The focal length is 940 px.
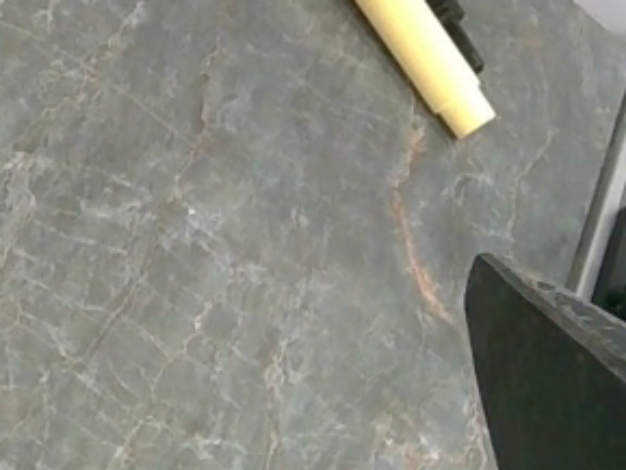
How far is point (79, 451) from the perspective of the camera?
1.148ft

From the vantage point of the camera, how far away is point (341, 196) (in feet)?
1.598

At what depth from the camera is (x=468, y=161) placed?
0.556 metres

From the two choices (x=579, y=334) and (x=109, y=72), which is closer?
(x=579, y=334)

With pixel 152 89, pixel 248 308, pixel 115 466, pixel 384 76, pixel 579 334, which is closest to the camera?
pixel 579 334

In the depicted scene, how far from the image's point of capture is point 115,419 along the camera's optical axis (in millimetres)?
364

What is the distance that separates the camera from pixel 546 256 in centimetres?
55.5

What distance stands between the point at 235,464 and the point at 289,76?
21.8 centimetres

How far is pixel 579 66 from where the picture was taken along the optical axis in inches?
26.48

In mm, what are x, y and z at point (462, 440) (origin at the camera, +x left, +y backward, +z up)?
(-68, -456, -95)

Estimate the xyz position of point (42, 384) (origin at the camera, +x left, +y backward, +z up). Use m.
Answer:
(0.104, -0.353, -0.057)

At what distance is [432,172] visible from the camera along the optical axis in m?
0.534

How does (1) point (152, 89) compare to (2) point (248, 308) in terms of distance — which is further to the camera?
(1) point (152, 89)

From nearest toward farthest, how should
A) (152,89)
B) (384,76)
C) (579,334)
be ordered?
(579,334)
(152,89)
(384,76)

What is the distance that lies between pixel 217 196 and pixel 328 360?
0.091 meters

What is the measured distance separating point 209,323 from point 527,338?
29.2 centimetres

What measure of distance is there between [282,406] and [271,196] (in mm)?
106

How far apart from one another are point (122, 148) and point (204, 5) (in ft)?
0.380

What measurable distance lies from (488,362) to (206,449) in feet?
0.836

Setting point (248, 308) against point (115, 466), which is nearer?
point (115, 466)

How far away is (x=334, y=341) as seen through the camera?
44.0cm

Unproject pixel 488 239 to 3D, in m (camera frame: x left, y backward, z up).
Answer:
(-0.095, -0.534, -0.001)

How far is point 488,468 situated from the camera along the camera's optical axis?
456mm
